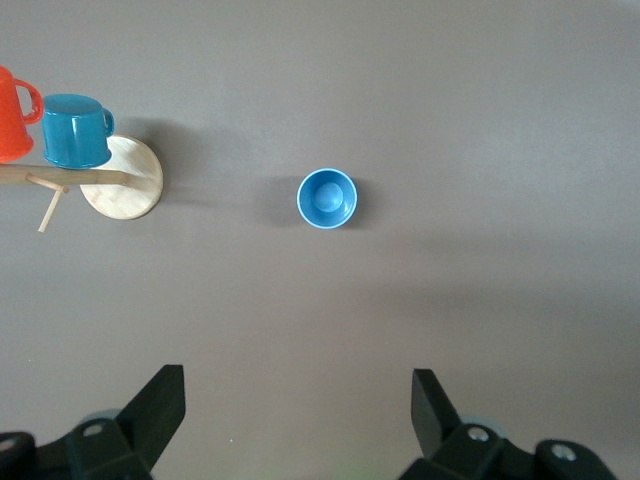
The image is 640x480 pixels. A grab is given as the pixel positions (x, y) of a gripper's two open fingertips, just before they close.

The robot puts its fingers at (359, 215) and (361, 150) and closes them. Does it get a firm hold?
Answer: No

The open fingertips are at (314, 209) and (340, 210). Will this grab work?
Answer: No

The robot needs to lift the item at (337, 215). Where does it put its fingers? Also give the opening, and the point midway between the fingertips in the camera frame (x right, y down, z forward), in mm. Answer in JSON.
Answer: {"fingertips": [[334, 165], [339, 227]], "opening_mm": 89, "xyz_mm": [20, -68, 557]}

